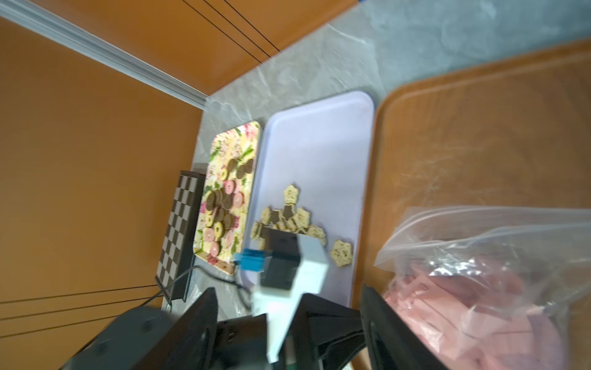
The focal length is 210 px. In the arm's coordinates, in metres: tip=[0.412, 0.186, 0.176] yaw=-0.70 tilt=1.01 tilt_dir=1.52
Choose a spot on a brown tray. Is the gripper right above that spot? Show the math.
Brown tray: pixel (480, 128)
Going straight down, the gripper lands at: (400, 271)
Offset right in the image ≈ 0.080 m
Offset up in the image ≈ 0.122 m
Image right, in the arm's axes = (cos(yaw), sin(yaw)) = (cos(-0.70), sin(-0.70)) = (0.765, -0.644)
Image up, in the arm's axes = (-sin(yaw), cos(yaw)) = (0.644, 0.765)
Move = offset right · image right + offset up · image up = 0.080 · (0.765, -0.644) + 0.122 · (0.644, 0.765) = (0.140, 0.042) m
New position = tip + move = (0.412, 0.186) + (0.140, 0.042) = (0.552, 0.228) m
Length of the move = √(0.140² + 0.042²) = 0.146 m
Lined up (within 0.02 m)? 0.146 ≥ 0.02, so no
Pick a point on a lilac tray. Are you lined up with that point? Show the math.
Lilac tray: pixel (320, 143)
Going straight down, the gripper lands at: (400, 271)
Offset right in the image ≈ -0.100 m
Offset up in the image ≈ 0.165 m
Image right, in the arm's axes = (cos(yaw), sin(yaw)) = (cos(-0.70), sin(-0.70)) = (0.765, -0.644)
Image up, in the arm's axes = (-sin(yaw), cos(yaw)) = (0.644, 0.765)
Move = offset right · image right + offset up · image up = -0.100 · (0.765, -0.644) + 0.165 · (0.644, 0.765) = (0.030, 0.191) m
New position = tip + move = (0.412, 0.186) + (0.030, 0.191) = (0.442, 0.377) m
Length of the move = √(0.030² + 0.191²) = 0.193 m
Lined up (within 0.02 m)? 0.193 ≥ 0.02, so no
